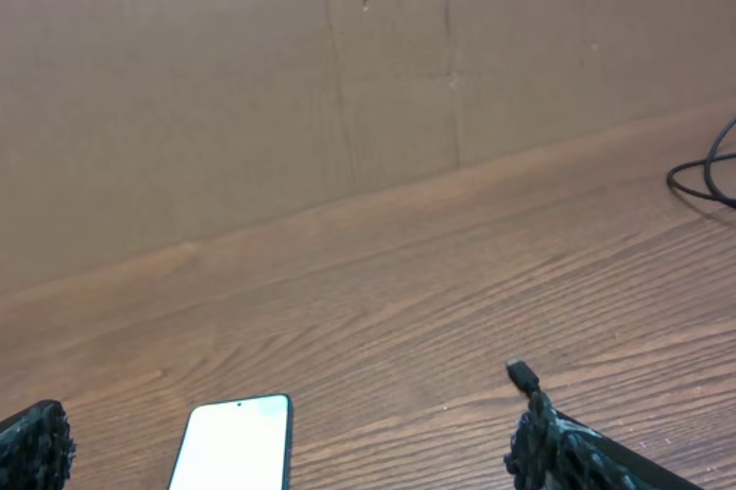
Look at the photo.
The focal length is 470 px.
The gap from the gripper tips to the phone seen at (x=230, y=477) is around 218mm.
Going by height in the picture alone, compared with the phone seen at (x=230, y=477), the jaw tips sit higher.
